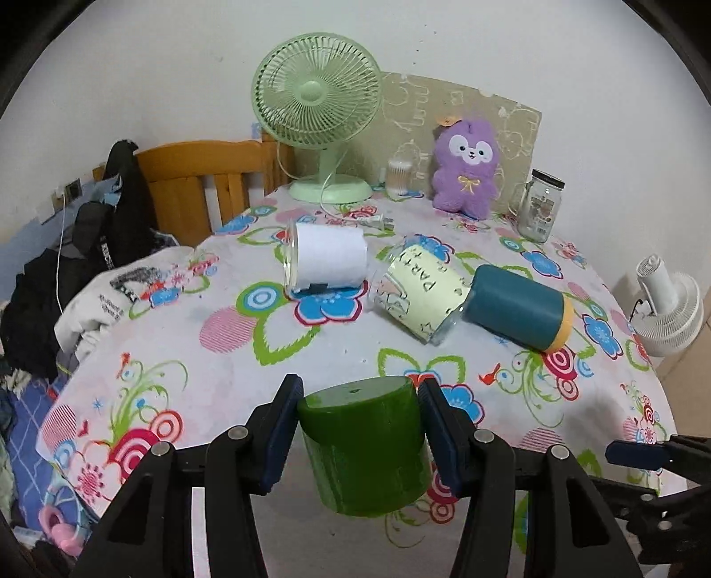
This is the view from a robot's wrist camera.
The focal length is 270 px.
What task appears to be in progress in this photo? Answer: The gripper appears to be picking up or placing a green cylindrical object at the table.
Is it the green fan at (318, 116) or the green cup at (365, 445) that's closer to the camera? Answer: green cup
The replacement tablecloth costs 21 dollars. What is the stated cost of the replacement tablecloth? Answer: The replacement tablecloth costs 21 dollars.
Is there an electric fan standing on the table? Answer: Yes, an electric fan is standing on the table.
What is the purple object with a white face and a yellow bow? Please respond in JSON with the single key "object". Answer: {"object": "plush toy"}
